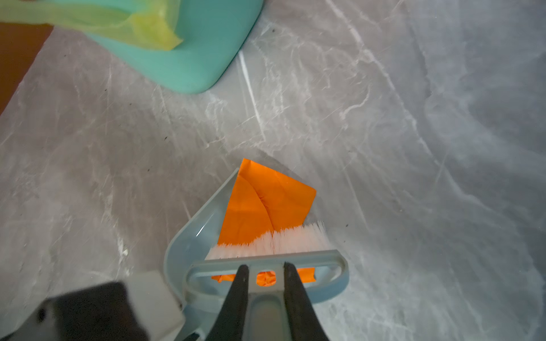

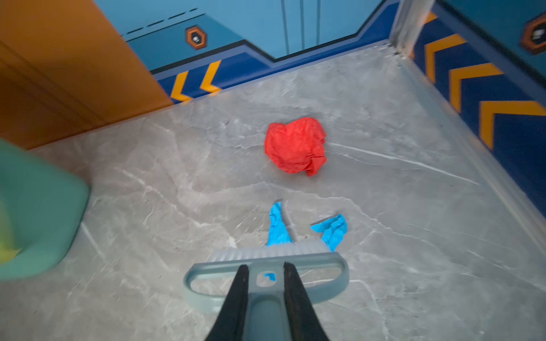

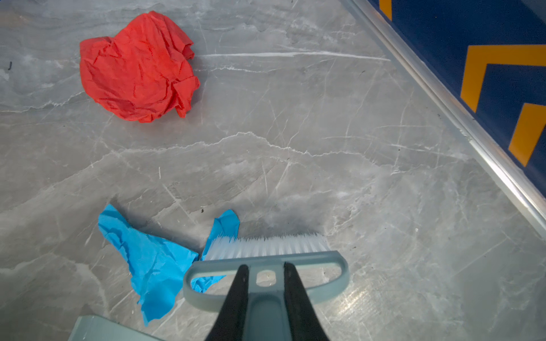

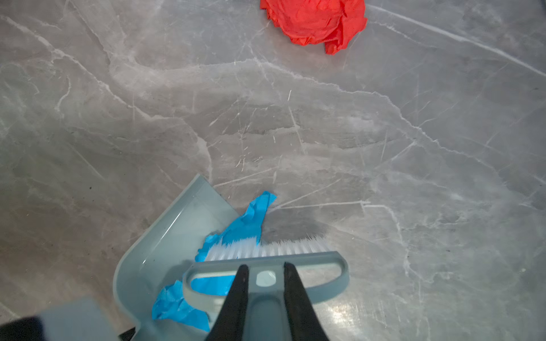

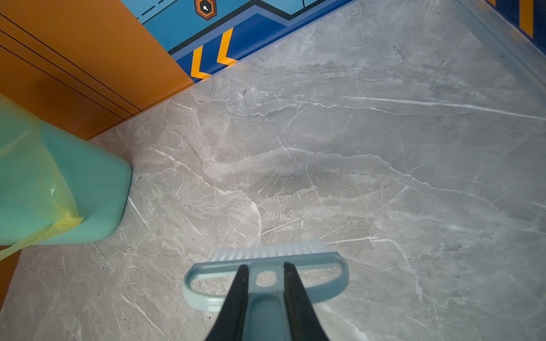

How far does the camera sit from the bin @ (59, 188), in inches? about 12.5in
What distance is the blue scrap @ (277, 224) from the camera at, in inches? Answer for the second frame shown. about 11.8in
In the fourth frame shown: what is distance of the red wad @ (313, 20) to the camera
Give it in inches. about 8.0in
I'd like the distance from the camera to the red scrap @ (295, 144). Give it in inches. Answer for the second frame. about 13.7in
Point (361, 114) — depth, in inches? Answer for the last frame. about 11.8in
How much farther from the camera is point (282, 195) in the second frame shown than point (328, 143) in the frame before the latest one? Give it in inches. 5.2in
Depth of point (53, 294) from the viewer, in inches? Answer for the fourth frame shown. about 7.5in
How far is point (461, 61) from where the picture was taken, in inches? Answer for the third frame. about 9.4in
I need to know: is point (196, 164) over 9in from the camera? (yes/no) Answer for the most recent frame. yes
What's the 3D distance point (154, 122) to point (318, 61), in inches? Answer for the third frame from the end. about 7.6in
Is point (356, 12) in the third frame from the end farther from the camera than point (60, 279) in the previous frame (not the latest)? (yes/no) yes
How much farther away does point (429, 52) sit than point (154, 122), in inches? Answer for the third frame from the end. about 2.3in
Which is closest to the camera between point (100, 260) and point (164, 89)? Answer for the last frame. point (100, 260)
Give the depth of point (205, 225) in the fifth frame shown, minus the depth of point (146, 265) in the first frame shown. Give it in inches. 4.8in
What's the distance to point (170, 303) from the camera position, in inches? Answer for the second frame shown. about 11.3in
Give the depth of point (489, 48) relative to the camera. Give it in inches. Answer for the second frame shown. about 12.0in
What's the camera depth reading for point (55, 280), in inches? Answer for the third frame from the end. about 6.9in
